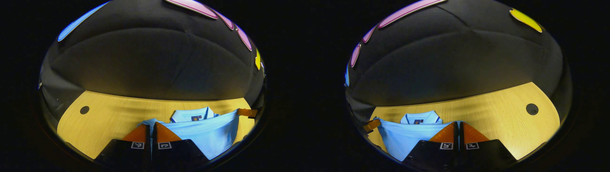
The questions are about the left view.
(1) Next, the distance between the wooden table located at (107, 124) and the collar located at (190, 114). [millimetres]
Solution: 291
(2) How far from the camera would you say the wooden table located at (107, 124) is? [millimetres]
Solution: 194
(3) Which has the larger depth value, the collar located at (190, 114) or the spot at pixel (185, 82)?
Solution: collar located at (190, 114)
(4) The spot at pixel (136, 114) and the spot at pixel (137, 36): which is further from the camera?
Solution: spot at pixel (136, 114)
